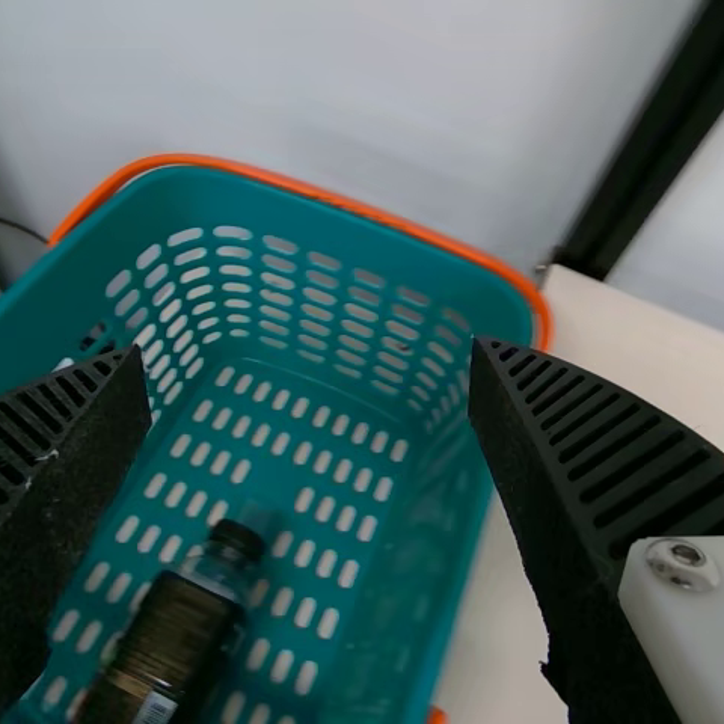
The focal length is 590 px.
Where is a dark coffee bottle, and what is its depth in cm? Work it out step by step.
Pixel: (174, 641)
Endpoints: (137, 611), (224, 663)
Span in the image = √((224 − 137)² + (663 − 611)²) = 101 px
Actual span ≈ 6.2 cm
Depth = focal length × actual span ÷ span in the image = 590 × 6.2 ÷ 101 = 36.2 cm
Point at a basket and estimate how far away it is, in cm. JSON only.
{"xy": [438, 602], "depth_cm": 24.3}
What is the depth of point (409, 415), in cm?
49.2
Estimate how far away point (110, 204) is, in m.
0.336
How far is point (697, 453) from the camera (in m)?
0.090
